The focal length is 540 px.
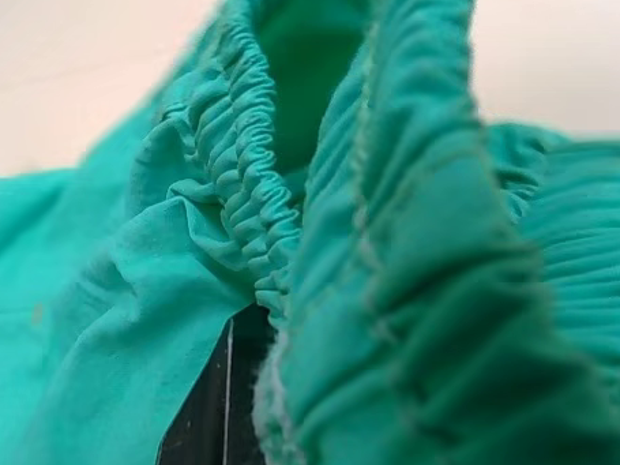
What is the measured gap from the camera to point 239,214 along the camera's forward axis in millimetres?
78

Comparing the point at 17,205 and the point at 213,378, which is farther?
the point at 17,205

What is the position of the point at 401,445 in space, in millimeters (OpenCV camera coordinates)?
(11, 25, 63)

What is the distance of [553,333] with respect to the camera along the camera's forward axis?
6.2 centimetres

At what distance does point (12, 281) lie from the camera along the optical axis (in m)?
0.23

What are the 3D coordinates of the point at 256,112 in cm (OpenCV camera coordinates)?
(-0.8, -1.8, 7.9)

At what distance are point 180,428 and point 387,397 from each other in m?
0.03

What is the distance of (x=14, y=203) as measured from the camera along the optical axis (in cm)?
24.6

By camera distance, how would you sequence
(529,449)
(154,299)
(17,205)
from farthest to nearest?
1. (17,205)
2. (154,299)
3. (529,449)

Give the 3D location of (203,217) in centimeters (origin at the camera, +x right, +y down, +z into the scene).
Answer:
(-1.9, -0.3, 9.7)

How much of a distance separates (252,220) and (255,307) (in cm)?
1.2

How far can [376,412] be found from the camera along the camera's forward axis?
6.4 cm

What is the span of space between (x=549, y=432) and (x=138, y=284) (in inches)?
3.00

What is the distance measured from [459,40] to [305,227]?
0.098 feet

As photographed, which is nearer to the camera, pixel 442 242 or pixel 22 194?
pixel 442 242

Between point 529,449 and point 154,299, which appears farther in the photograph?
point 154,299

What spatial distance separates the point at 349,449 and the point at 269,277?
25mm

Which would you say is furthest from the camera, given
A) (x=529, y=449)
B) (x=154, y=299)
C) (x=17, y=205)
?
(x=17, y=205)

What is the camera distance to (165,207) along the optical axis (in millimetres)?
104

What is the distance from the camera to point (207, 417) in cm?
6.5

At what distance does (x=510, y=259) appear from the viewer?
2.52 inches

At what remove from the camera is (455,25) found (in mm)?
68

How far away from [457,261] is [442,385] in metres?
0.01
